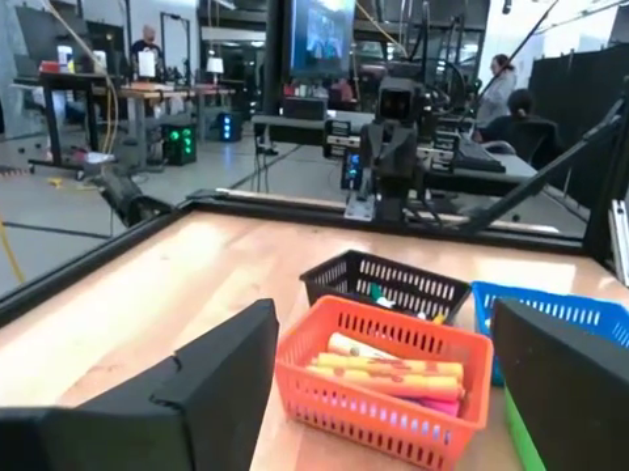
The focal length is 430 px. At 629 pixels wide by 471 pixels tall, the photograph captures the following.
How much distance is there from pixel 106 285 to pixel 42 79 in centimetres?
378.5

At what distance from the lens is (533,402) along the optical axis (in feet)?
0.275

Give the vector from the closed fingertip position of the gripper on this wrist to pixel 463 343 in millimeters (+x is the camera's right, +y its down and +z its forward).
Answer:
(107, 70, 237)

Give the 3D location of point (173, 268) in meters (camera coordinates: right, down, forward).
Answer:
(-0.182, 0.044, 0.564)

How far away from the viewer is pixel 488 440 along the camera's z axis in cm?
31.5

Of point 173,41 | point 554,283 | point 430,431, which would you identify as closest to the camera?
point 430,431

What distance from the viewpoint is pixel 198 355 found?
0.249 feet

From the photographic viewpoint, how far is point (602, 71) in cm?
283.6

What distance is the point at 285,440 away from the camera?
1.005ft

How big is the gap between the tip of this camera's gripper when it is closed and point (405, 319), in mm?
270

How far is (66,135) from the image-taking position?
166.93 inches

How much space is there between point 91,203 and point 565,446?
12.384ft

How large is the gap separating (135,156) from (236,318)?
4275 mm

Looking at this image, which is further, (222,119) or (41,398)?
(222,119)

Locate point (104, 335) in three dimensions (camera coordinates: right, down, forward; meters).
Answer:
(-0.199, 0.096, 0.414)

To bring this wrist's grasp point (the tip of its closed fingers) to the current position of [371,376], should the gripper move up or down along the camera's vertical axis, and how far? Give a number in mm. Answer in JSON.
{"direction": "down", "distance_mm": 88}

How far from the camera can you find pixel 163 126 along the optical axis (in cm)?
393.9

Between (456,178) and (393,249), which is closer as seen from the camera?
(393,249)

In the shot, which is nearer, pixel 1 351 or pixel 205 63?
pixel 1 351

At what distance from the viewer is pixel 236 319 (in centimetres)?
9.3

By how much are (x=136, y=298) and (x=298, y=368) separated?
0.266 meters

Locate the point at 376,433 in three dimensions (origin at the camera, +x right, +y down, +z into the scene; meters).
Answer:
(0.043, 0.138, 0.289)

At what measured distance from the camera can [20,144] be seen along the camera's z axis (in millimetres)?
4201

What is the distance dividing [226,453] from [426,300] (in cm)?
42.5

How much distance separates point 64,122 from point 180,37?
136.5 centimetres

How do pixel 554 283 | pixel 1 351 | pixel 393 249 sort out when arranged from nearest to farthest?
pixel 1 351
pixel 554 283
pixel 393 249

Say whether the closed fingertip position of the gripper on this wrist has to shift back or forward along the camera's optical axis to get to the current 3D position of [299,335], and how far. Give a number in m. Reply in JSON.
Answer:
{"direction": "forward", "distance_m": 0.237}
